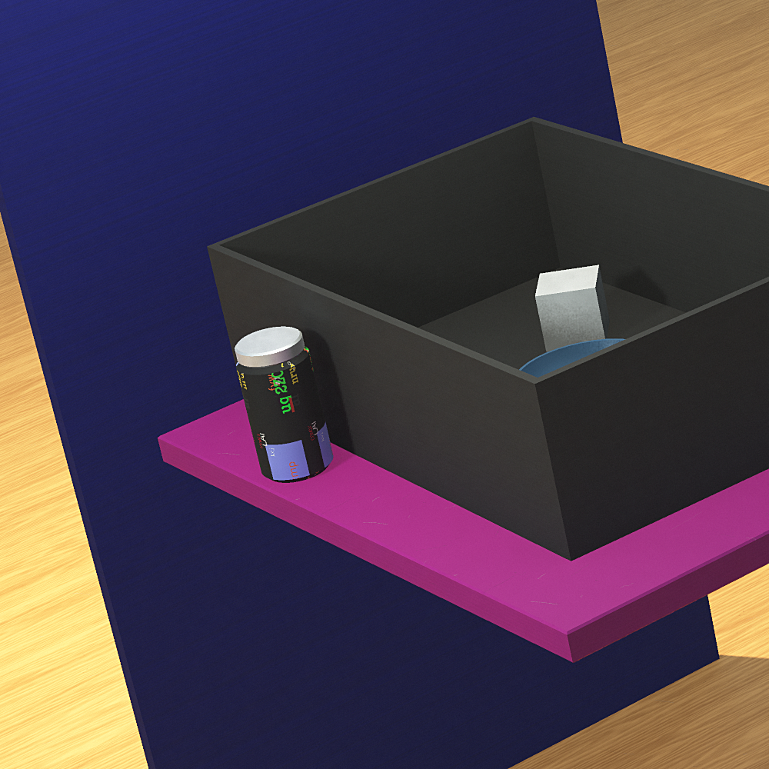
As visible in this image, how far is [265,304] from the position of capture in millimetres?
3193

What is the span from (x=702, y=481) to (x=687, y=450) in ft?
0.12

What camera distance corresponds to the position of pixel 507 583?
9.241 feet

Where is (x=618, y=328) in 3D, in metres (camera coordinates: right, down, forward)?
(0.236, -0.056, 3.289)

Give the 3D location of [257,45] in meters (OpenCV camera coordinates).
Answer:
(-0.136, -0.362, 3.488)

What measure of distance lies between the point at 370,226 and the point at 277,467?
355 millimetres

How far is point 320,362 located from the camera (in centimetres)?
313.2

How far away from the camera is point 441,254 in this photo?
340.0cm

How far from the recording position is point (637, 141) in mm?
5893

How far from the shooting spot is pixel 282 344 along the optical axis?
3.07 meters

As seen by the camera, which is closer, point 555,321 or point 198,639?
point 555,321

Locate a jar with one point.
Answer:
(283, 404)

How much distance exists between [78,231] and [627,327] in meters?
0.59

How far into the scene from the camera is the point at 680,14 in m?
6.56

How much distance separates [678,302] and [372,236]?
1.055 feet

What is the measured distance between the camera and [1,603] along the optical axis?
462.5 centimetres

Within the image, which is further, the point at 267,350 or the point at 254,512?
the point at 254,512

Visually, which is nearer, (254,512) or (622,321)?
(622,321)
